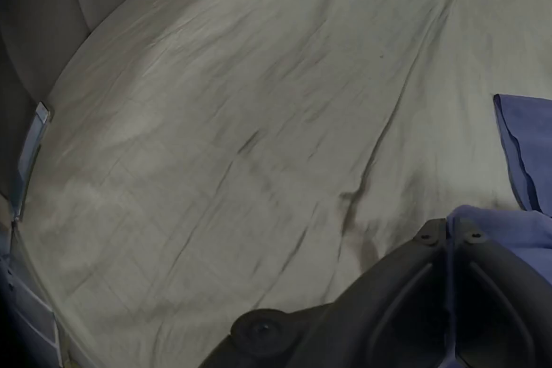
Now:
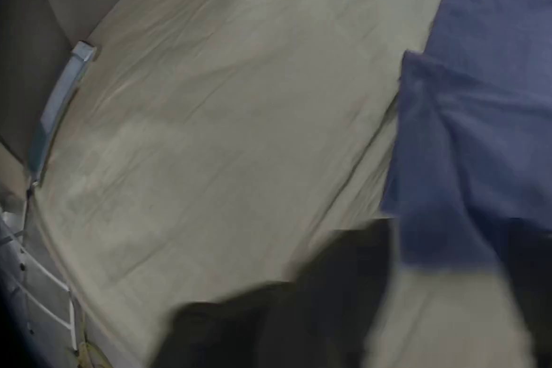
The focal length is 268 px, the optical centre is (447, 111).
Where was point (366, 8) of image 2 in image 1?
[224, 82]
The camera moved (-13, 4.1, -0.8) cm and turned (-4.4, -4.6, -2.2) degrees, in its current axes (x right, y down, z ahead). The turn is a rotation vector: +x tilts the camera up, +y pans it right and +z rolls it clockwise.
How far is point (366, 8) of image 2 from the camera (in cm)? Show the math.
In image 1: (224, 82)
Lens distortion: too large to triangulate
Depth by eye ≈ 23.0 cm
